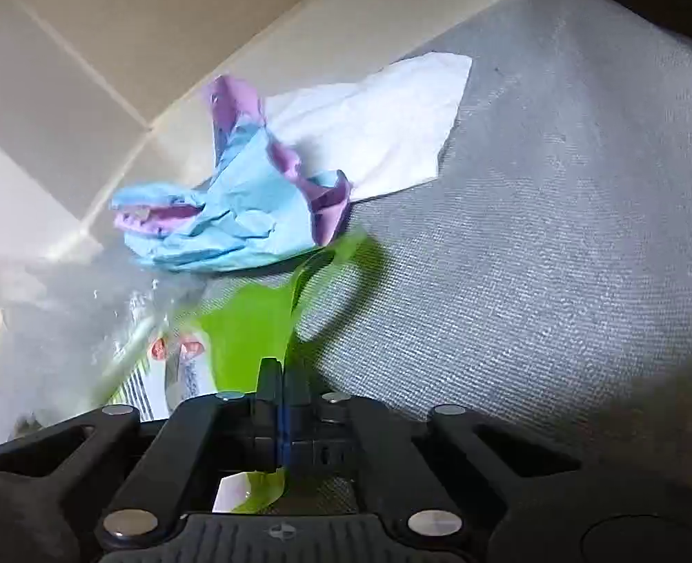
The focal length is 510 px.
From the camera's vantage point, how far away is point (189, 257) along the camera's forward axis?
228 mm

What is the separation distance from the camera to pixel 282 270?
0.681 feet

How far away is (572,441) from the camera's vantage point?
0.320 ft

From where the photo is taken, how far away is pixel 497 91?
193 mm

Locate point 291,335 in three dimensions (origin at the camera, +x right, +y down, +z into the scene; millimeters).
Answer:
(-18, 18, 175)

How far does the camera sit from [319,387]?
15.6 centimetres

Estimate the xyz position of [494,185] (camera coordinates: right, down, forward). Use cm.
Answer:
(4.9, -3.1, 16.3)

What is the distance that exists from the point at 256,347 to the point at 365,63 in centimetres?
28.4

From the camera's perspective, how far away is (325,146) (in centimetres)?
23.2

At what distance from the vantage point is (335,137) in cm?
23.3

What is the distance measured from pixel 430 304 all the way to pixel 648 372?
0.070 m

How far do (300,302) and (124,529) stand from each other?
137mm

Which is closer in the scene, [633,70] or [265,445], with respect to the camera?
[265,445]

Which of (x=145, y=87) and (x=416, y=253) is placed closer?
(x=416, y=253)

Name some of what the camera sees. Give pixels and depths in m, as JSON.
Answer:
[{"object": "white tissue", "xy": [378, 137], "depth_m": 0.217}, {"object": "bright green plastic cloth package", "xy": [255, 329], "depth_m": 0.182}]

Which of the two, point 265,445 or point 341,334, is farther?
point 341,334

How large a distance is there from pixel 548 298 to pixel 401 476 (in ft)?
0.235

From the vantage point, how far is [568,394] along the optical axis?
0.340ft
